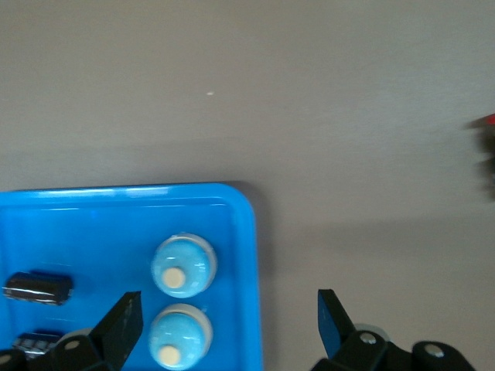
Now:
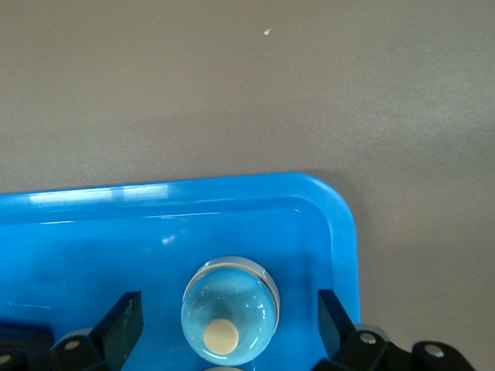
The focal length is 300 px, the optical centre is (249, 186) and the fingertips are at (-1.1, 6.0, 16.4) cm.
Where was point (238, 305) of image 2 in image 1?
[187, 262]
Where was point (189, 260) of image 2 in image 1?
[160, 235]
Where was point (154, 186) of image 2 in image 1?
[139, 188]
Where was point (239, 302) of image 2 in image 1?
[187, 260]
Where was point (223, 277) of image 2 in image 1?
[178, 245]
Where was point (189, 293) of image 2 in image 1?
[159, 254]
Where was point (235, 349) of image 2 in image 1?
[183, 287]
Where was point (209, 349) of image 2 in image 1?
[168, 287]
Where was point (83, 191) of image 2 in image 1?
[95, 189]
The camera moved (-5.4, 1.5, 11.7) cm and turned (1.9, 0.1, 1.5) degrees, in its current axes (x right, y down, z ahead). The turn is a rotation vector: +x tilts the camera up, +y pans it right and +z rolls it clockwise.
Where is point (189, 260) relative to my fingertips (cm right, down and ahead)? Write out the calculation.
Same point in image 1: (160, 235)
Lens distortion: small
Corrected for the turn = (160, 235) rotated by (-1.9, -0.1, -1.5) degrees = (160, 248)
Disparity in x = 160 - 189 = -29 px
Pixels from centre = 160 - 249 = -89 px
Depth = (focal length * move right - pixels from centre * move ahead) / disparity = (300 * (-5.4) - (-89) * 11.7) / (-29) = (-1620 - (-1041.3)) / (-29) = -578.7 / (-29) = 20.0 cm
Right of the camera = (x - centre x) * depth / focal length = (189 - 249) * 20.0 / 300 = -4.0 cm
Down from the camera = (y - centre y) * depth / focal length = (260 - 186) * 20.0 / 300 = 4.9 cm
From the fingertips = (right, down, depth) - fingertips = (-4.0, 4.9, 20.0) - (-1.1, 6.0, 16.4) = (-2.9, -1.1, 3.6) cm
If I closed now, would that point be between the fingertips? no
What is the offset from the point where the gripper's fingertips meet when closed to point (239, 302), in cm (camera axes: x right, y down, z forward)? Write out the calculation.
Same point in image 1: (187, 260)
Lens distortion: small
Corrected for the turn = (187, 260) rotated by (-1.9, -0.1, -1.5) degrees = (188, 272)
Disparity in x = 188 - 239 = -51 px
Pixels from centre = 188 - 249 = -61 px
Depth = (focal length * move right - pixels from centre * move ahead) / disparity = (300 * (-5.4) - (-61) * 11.7) / (-51) = (-1620 - (-713.7)) / (-51) = -906.3 / (-51) = 17.8 cm
Right of the camera = (x - centre x) * depth / focal length = (239 - 249) * 17.8 / 300 = -0.6 cm
Down from the camera = (y - centre y) * depth / focal length = (302 - 186) * 17.8 / 300 = 6.9 cm
From the fingertips = (right, down, depth) - fingertips = (-0.6, 6.9, 17.8) - (-1.1, 6.0, 16.4) = (0.5, 0.9, 1.4) cm
If I closed now, would that point be between the fingertips? maybe
